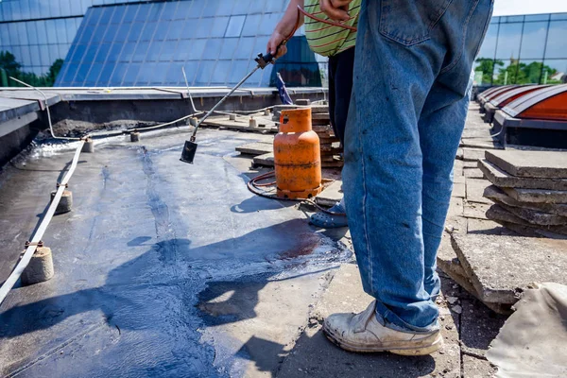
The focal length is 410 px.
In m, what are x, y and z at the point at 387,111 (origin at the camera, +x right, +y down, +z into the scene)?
(0.33, -0.24, 1.28)

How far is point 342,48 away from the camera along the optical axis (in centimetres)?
209

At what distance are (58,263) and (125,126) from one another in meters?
6.01

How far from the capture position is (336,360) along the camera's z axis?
4.64ft

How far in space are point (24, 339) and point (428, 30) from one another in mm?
1856

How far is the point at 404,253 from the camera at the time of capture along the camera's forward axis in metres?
1.28

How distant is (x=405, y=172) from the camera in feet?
4.16

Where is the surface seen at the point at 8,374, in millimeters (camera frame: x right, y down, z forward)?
(-949, 642, 1402)

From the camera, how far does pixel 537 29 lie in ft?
80.4

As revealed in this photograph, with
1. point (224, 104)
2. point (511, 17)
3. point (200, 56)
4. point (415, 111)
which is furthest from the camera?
point (511, 17)

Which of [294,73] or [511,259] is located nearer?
[511,259]

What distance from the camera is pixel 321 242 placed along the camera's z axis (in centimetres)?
259

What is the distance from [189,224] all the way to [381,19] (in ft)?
6.87

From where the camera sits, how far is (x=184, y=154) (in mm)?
3117

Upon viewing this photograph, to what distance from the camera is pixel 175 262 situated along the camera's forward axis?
229 cm

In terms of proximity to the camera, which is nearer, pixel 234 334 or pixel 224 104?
pixel 234 334

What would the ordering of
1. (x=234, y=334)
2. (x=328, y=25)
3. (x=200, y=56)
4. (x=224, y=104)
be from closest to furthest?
(x=234, y=334) → (x=328, y=25) → (x=224, y=104) → (x=200, y=56)

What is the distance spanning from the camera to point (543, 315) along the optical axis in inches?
56.9

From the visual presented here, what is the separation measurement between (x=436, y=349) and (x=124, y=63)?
810 inches

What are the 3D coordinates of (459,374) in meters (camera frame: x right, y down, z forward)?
(0.59, 0.63, 1.37)

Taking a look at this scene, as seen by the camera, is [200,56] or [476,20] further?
[200,56]

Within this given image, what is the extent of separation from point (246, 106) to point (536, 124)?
23.6 feet

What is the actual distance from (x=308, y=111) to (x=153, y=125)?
5.69m
